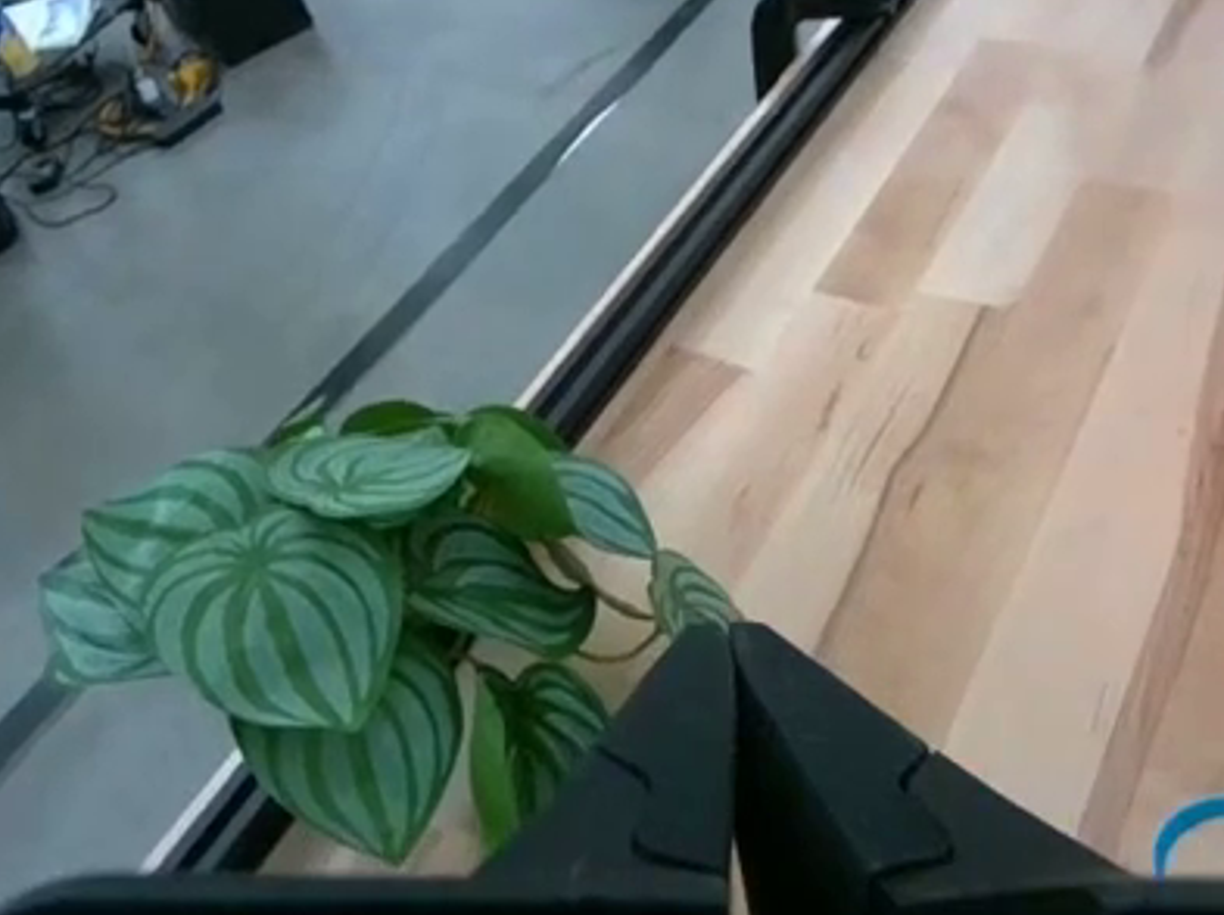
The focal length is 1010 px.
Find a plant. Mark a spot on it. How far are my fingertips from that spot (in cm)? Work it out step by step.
Where the fingertips would meet: at (731, 662), depth ≈ 11.0 cm
Plant: at (300, 574), depth ≈ 23.3 cm
Ahead = object depth - fingertip depth = 23.3 - 11.0 = 12.3 cm
Right of the fingertips ≈ -8.8 cm
Down from the fingertips ≈ 0.1 cm
Straight-line distance = sqrt(ahead^2 + right^2 + down^2) = sqrt(12.3^2 + (-8.8)^2 + 0.1^2) = 15.1 cm
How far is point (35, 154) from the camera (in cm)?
270.5
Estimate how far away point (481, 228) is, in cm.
204.3
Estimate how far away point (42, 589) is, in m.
0.274
